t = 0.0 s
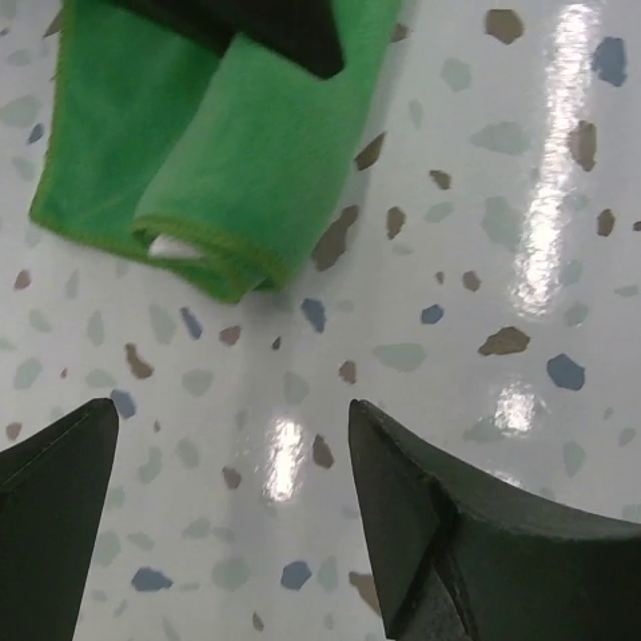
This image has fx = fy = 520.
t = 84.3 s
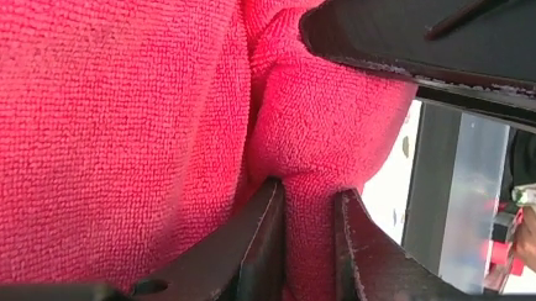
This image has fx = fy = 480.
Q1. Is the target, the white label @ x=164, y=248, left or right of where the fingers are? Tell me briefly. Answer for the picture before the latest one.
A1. Should be left.

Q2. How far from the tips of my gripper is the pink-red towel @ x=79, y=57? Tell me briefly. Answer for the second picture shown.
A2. My estimate: 8.0 cm.

